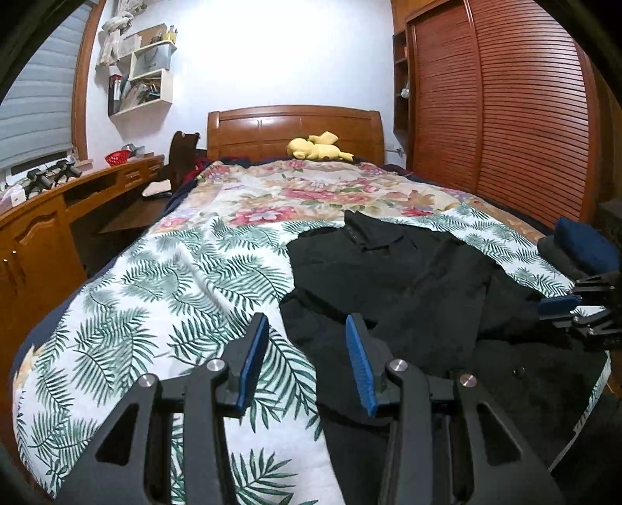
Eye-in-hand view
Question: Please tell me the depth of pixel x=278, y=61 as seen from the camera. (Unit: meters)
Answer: Somewhere near 1.489 meters.

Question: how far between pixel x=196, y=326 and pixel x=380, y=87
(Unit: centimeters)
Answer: I'd say 234.1 centimeters.

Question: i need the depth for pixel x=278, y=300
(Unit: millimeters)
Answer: Roughly 363 millimeters.

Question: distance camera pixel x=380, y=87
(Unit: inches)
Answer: It's roughly 67.5 inches from the lens.

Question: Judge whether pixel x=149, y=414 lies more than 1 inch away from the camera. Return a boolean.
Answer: True

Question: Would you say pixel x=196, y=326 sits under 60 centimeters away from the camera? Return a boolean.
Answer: True

